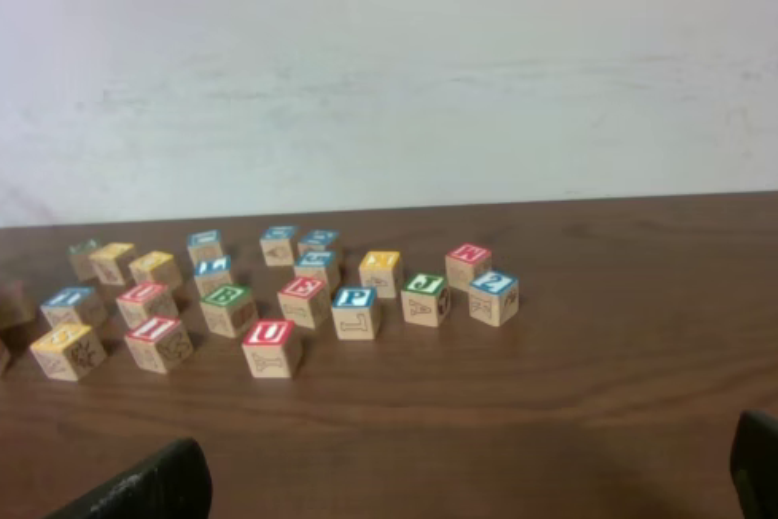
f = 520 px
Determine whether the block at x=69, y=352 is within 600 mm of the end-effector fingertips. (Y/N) Y
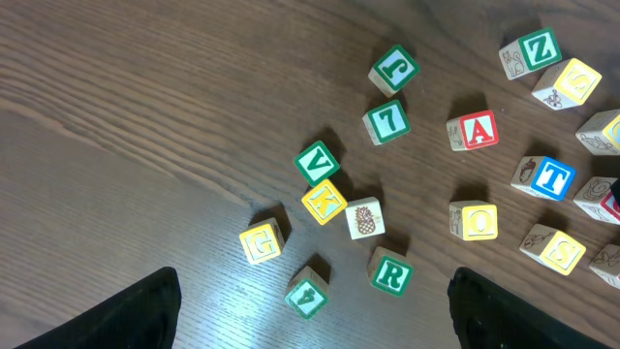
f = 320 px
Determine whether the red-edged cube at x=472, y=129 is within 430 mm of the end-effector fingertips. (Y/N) Y
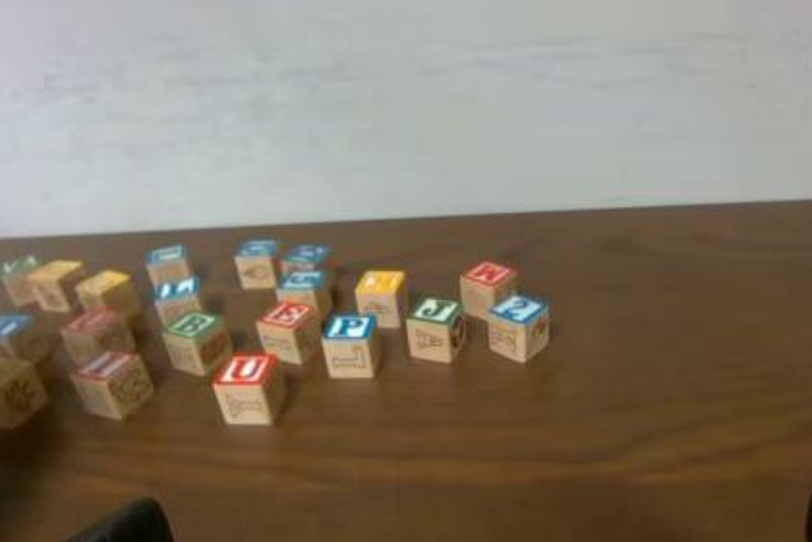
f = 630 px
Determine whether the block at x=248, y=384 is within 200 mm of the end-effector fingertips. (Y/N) N
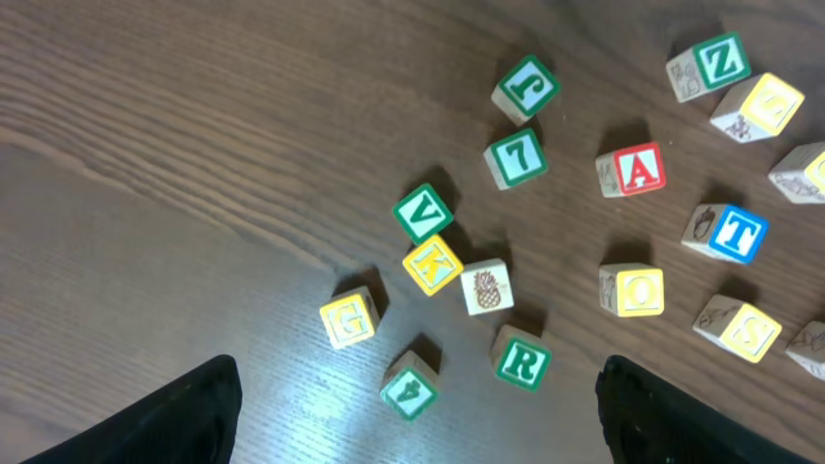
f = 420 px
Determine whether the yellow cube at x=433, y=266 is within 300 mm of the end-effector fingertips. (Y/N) Y
